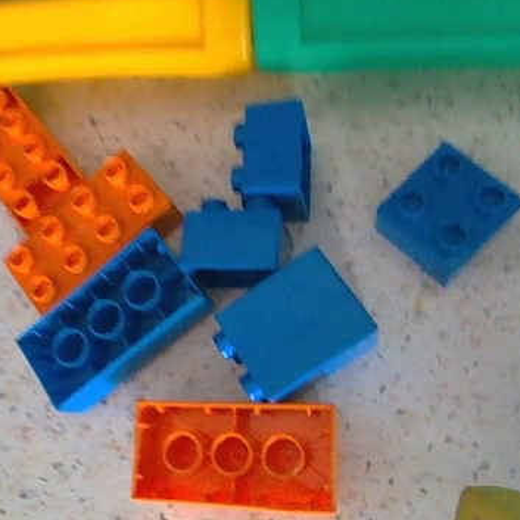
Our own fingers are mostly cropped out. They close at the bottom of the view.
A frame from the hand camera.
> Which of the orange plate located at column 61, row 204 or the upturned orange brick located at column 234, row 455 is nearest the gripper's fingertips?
upturned orange brick
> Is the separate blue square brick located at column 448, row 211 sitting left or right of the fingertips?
right
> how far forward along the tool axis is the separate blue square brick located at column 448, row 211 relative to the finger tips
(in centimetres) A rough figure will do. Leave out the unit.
10
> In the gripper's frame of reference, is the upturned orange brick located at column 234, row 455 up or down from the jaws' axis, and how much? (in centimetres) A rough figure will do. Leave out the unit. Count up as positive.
-5
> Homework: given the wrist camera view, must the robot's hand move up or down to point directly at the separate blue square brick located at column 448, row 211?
up
